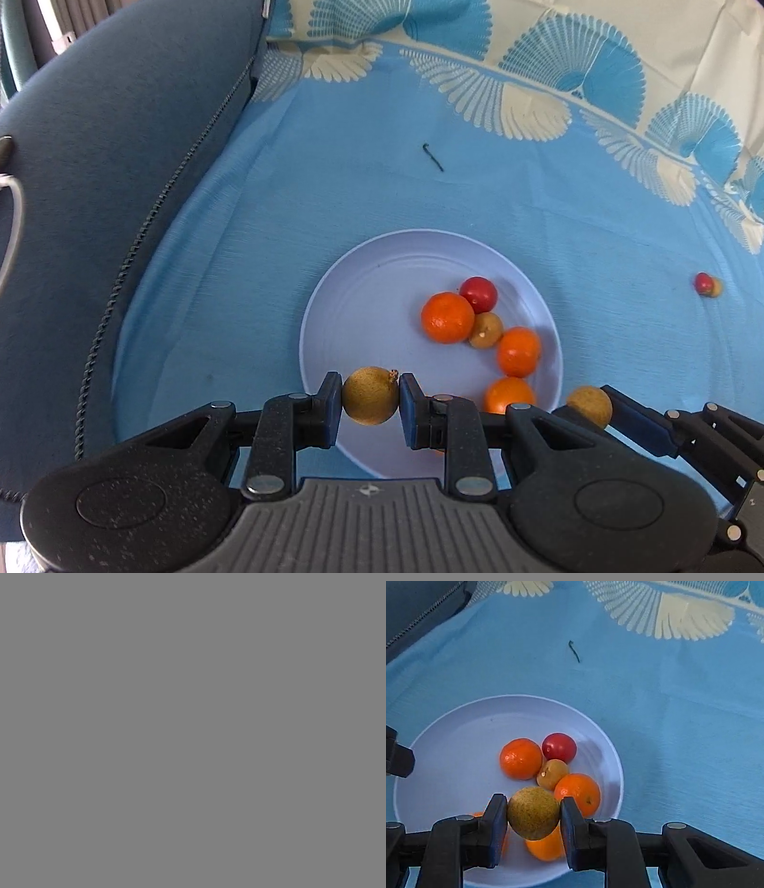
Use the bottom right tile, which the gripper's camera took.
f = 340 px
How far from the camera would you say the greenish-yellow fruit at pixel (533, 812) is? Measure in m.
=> The camera is 0.129 m from the greenish-yellow fruit at pixel (533, 812).
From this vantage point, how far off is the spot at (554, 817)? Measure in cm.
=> Around 13.1 cm.
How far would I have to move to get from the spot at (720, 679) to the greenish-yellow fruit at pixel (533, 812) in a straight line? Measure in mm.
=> Best guess: 346 mm.
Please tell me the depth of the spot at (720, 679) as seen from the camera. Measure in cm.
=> Roughly 39.4 cm from the viewpoint.
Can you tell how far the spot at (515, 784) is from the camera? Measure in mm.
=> I'd estimate 293 mm.
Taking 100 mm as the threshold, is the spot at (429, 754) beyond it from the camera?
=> Yes.
